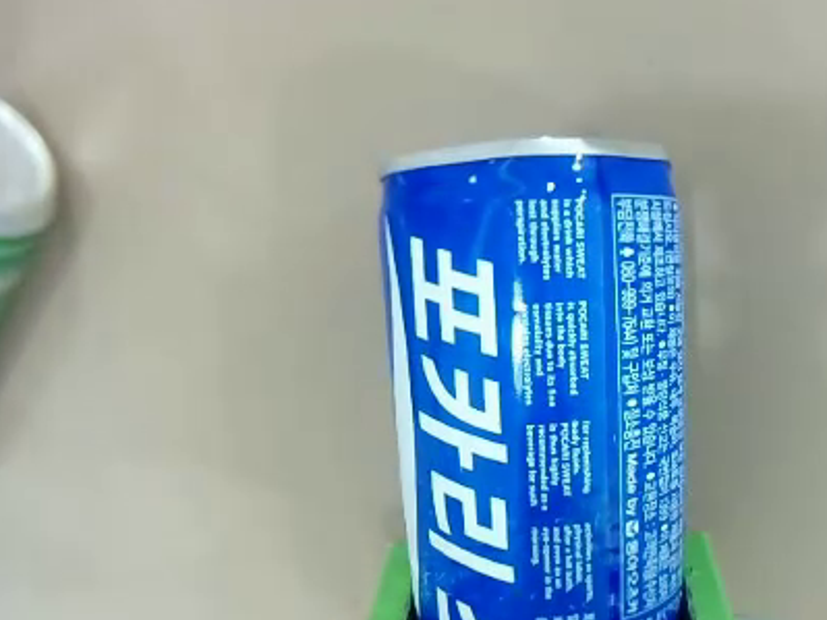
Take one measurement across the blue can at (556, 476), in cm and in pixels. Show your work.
Physical size ≈ 4.3 cm
Edges: (401, 483), (684, 472)
Size in the image = sqrt((684 - 401)^2 + (483 - 472)^2) = 283 px
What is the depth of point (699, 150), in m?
0.142
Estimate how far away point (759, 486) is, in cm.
15.6
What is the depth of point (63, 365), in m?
0.187
